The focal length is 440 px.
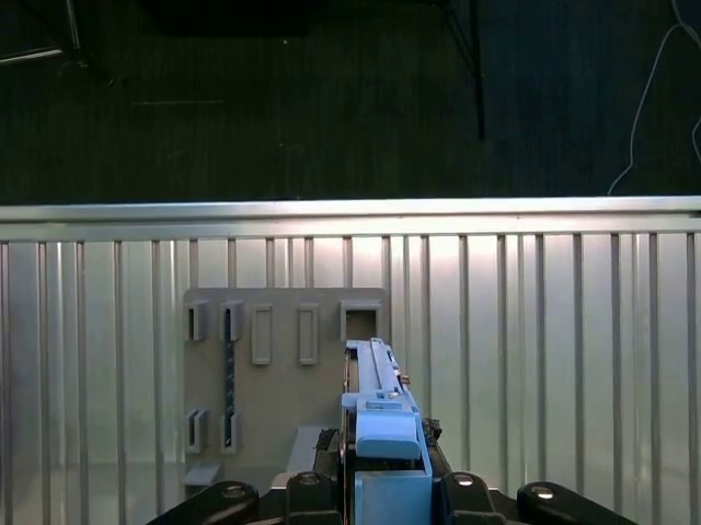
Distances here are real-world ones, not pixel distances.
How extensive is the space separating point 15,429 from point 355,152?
1012 mm

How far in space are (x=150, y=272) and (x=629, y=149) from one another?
4.447ft

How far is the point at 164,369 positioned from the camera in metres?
0.445

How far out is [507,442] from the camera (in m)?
0.448

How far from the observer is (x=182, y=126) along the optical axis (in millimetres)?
1248

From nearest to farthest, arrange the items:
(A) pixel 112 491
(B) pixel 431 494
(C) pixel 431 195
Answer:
(B) pixel 431 494 → (A) pixel 112 491 → (C) pixel 431 195

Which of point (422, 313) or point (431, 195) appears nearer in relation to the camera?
point (422, 313)

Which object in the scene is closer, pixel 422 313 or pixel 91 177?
pixel 422 313

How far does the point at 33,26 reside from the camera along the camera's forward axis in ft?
4.064

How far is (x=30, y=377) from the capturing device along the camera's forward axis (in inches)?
17.52

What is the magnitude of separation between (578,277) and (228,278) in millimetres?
362

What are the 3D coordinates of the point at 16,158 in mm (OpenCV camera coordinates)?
(-967, -323, 1250)

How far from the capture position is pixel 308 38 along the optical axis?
4.092 feet

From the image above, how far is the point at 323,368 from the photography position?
43.6 cm

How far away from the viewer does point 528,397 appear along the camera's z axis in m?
0.448

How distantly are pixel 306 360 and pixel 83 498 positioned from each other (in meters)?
0.276

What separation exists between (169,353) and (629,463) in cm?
49.1

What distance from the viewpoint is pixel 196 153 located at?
4.092 feet

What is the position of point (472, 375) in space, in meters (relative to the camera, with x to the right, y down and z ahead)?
(0.128, 0.111, 0.448)

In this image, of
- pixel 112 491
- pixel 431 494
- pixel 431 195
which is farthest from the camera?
pixel 431 195

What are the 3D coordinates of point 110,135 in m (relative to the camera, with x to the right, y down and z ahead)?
(-0.693, -0.388, 1.249)

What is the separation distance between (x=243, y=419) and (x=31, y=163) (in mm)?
1243

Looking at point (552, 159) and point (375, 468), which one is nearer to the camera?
point (375, 468)
